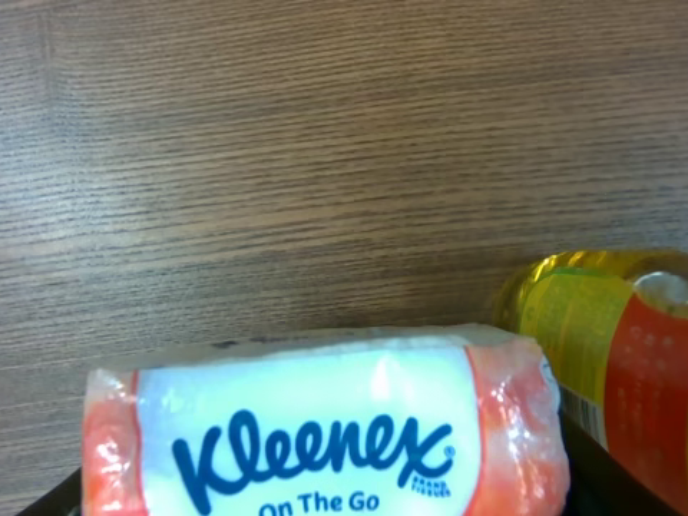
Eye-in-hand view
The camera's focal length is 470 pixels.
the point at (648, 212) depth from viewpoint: 17.4 cm.
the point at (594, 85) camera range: 17.4 cm.
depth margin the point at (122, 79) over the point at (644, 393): 9.0 cm.
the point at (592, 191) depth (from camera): 17.5 cm.
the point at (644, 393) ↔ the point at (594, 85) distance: 13.1 cm.
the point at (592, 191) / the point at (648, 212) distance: 2.3 cm.
